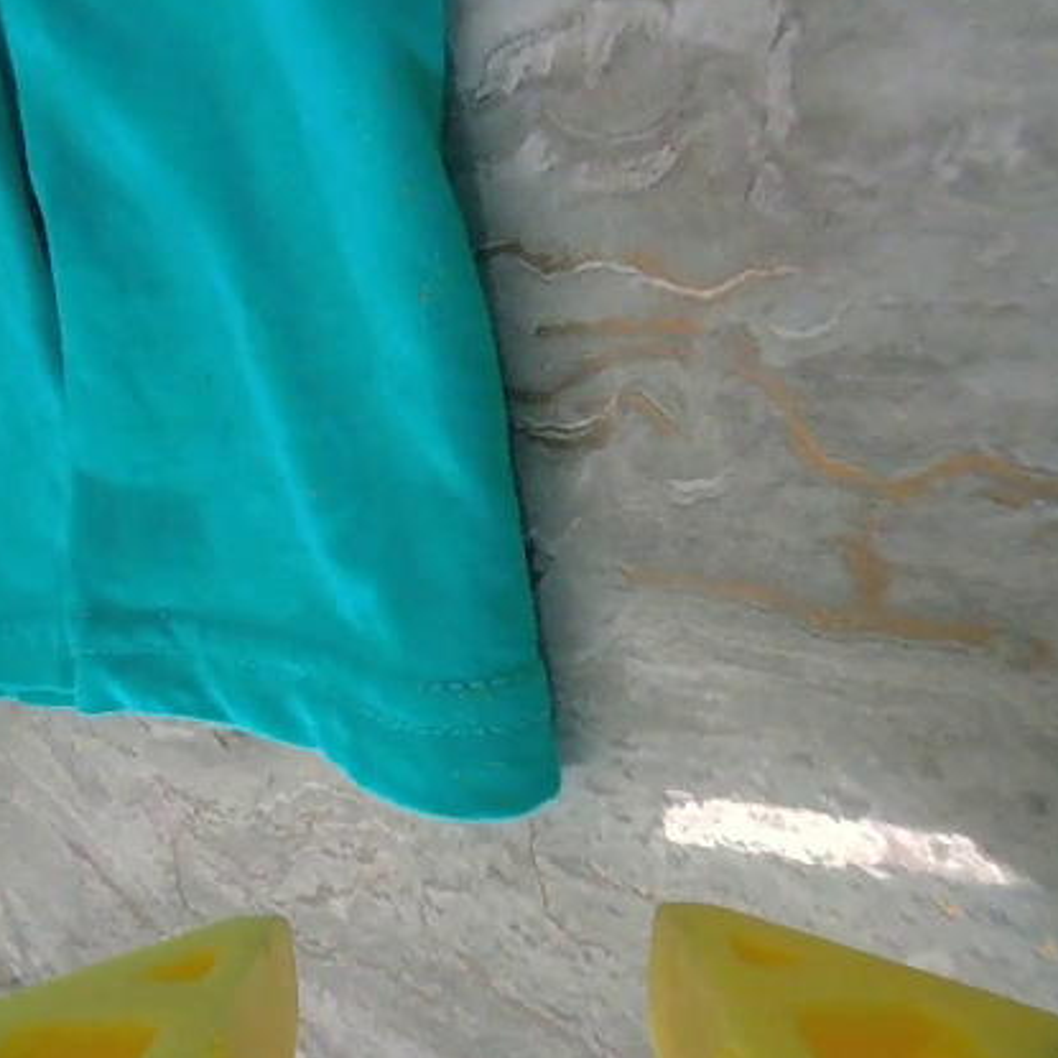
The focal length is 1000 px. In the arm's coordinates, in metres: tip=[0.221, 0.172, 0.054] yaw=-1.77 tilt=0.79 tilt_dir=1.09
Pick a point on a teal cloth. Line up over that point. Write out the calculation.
Teal cloth: pixel (179, 335)
Going straight down, the gripper lands at: (709, 805)
Gap right in the picture ≈ -0.094 m
Gap up in the picture ≈ 0.057 m
Picture right, in the arm's axes = (cos(yaw), sin(yaw)) = (cos(-1.77), sin(-1.77)) = (-0.198, -0.980)
Picture up, in the arm's axes = (-sin(yaw), cos(yaw)) = (0.980, -0.198)
Move = gap right × picture right + gap up × picture up = -0.094 × (-0.198, -0.980) + 0.057 × (0.980, -0.198) = (0.074, 0.081) m
Target = tip + move = (0.221, 0.172) + (0.074, 0.081) = (0.295, 0.253) m
Length of the move = √(0.074² + 0.081²) = 0.110 m
Lined up to begin with (within 0.02 m)? 0.110 ≥ 0.02, so no
